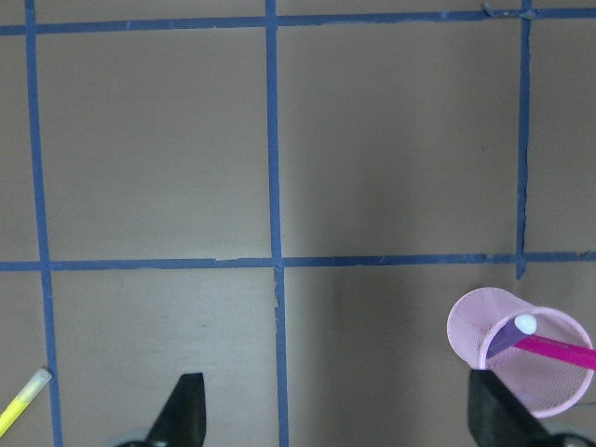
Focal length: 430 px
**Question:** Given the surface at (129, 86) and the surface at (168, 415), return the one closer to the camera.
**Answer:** The surface at (168, 415).

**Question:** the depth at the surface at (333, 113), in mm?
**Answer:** 425 mm.

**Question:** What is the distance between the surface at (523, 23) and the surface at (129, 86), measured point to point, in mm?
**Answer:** 388 mm.

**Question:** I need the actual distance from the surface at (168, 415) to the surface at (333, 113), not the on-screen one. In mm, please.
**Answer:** 354 mm.

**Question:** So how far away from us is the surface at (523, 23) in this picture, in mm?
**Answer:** 413 mm.

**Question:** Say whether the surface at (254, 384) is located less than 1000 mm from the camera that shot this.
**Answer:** Yes.

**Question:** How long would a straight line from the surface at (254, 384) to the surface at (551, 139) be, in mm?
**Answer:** 384 mm.

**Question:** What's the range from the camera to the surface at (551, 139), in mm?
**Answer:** 420 mm.

